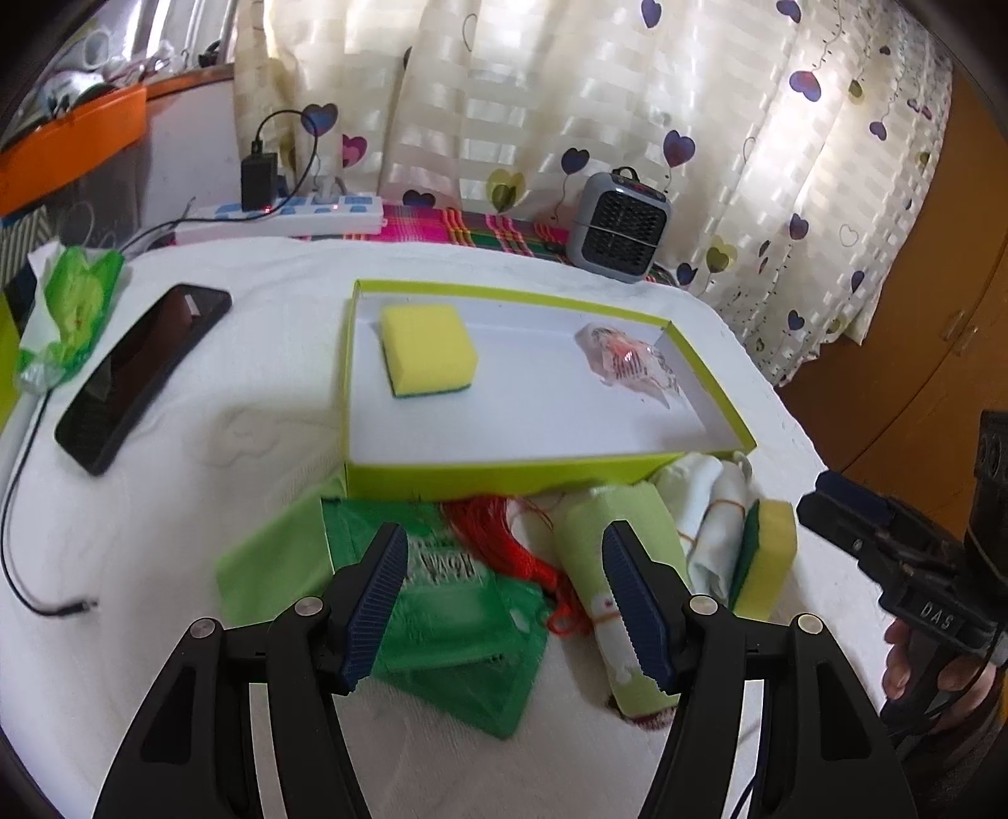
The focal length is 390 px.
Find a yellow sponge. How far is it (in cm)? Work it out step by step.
Location: (427, 350)
Endpoints: (383, 353), (472, 342)
Apparent span = √((472 - 383)² + (353 - 342)²) = 90 px
Physical span ≈ 5.2 cm
Depth = focal length × physical span / apparent span = 390 × 5.2 / 90 = 22.5 cm
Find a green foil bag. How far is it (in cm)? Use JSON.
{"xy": [440, 618], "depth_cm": 13.0}
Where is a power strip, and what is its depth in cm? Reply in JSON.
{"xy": [283, 217], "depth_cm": 32.2}
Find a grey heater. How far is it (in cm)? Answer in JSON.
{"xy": [621, 229], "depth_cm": 40.8}
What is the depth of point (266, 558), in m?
0.138
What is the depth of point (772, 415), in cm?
35.9
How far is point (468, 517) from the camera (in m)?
0.172
